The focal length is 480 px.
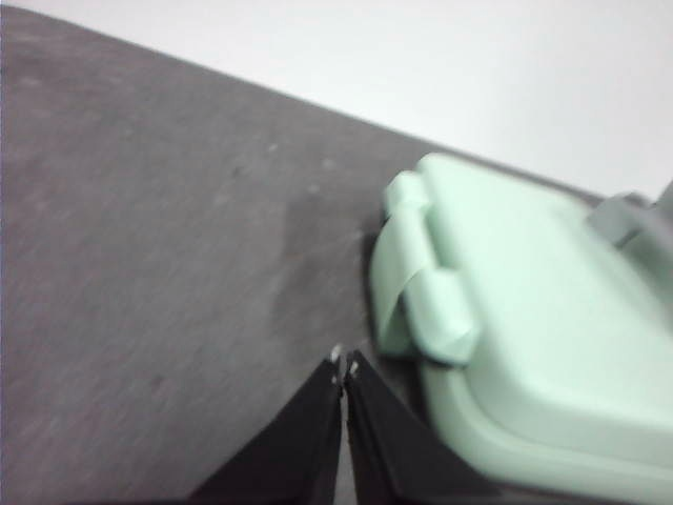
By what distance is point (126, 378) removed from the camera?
242mm

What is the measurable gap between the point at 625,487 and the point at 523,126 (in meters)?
0.60

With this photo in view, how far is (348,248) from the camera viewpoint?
0.41 m

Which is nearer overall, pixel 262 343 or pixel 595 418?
pixel 595 418

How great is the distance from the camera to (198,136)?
484mm

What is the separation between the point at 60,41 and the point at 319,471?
0.65m

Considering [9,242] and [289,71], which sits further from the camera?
[289,71]

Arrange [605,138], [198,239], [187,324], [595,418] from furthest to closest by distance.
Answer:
[605,138] → [198,239] → [187,324] → [595,418]

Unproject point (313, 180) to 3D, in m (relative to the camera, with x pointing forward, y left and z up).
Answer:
(0.492, 0.032, 0.075)

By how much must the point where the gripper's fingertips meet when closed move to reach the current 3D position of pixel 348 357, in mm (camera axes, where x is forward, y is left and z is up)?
(183, -2, -37)

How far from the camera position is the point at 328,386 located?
0.326ft

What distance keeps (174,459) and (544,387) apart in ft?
0.55

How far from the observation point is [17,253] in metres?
0.28

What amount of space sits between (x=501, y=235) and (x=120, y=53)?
529 millimetres

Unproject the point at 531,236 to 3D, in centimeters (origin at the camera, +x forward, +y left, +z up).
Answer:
(32.9, -12.8, 1.2)

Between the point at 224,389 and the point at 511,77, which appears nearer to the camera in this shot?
the point at 224,389

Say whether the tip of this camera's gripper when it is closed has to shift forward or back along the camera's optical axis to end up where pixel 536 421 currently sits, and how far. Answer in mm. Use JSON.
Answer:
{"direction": "forward", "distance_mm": 90}

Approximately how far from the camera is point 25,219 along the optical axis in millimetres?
306

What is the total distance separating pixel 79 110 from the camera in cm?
44.2

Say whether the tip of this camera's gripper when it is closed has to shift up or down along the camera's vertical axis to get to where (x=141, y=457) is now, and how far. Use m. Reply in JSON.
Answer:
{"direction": "down", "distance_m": 0.062}

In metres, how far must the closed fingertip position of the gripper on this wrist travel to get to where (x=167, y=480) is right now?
0.14

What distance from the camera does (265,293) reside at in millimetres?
328

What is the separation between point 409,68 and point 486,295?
51.0 centimetres

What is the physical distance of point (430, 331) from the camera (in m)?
0.24

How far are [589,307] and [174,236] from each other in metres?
0.27

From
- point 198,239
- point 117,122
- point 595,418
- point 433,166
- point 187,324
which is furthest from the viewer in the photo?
point 117,122

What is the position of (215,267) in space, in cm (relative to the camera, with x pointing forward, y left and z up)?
(33.1, 9.0, -1.0)
